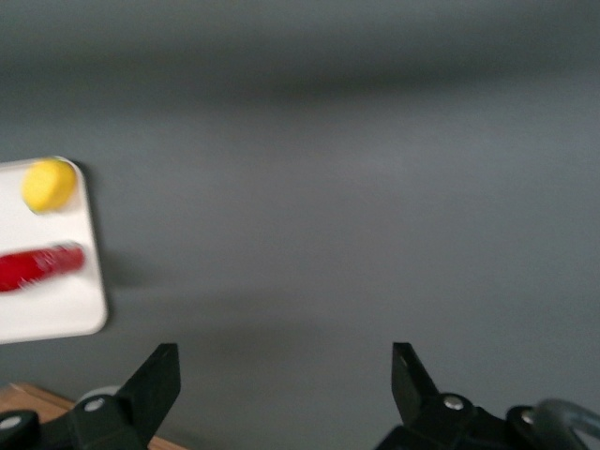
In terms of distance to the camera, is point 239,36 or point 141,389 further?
point 239,36

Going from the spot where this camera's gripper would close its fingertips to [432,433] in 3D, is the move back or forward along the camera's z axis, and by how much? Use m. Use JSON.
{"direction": "back", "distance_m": 0.073}

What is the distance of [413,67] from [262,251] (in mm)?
344

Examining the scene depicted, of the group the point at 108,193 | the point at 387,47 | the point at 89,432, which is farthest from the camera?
the point at 108,193

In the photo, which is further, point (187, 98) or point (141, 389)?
point (187, 98)

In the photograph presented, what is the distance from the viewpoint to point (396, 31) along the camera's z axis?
0.510 metres

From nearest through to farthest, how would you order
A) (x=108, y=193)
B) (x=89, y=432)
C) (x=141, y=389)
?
(x=89, y=432) → (x=141, y=389) → (x=108, y=193)

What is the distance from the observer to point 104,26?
52.8 centimetres

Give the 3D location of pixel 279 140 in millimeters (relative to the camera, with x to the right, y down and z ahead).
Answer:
(-36, -125, 528)

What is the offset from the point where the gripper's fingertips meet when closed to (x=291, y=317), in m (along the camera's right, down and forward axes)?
(-0.010, 0.085, 0.390)

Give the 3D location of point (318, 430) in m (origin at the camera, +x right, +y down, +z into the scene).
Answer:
(0.022, 0.318, 0.556)

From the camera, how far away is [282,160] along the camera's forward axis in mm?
530

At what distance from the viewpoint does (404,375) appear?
0.113 meters

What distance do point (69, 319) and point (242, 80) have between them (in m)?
0.455

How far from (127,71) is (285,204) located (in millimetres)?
306

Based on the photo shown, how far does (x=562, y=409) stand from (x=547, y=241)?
1.415ft

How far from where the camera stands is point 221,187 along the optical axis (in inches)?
21.12

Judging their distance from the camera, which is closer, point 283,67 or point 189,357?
point 283,67

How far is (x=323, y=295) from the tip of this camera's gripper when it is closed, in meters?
0.391

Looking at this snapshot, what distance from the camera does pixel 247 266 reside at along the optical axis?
543 mm

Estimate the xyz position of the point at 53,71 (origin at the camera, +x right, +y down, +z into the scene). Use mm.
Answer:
(-375, -231, 536)

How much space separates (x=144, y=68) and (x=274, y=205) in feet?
0.914

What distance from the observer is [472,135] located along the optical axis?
515mm

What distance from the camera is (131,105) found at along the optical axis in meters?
0.534

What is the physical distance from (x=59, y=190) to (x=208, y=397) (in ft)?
1.250

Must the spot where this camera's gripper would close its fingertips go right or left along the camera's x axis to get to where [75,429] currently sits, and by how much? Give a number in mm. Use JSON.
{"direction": "left", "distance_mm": 47}

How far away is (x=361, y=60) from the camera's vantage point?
1.689 ft
